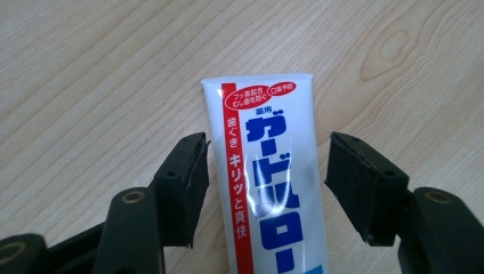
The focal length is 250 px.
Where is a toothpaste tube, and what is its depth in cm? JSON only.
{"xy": [259, 105], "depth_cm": 12.6}
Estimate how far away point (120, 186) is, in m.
0.131
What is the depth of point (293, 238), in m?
0.102
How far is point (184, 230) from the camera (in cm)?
7.0
